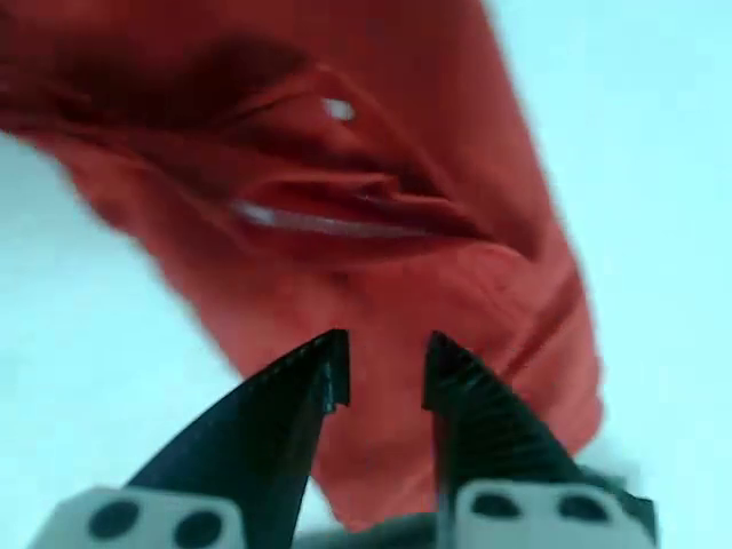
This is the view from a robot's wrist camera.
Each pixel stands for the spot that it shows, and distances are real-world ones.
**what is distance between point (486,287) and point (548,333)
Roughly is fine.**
Around 3 cm.

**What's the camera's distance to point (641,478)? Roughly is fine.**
Looks like 23 cm.

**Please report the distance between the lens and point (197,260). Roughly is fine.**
The depth is 14 cm.

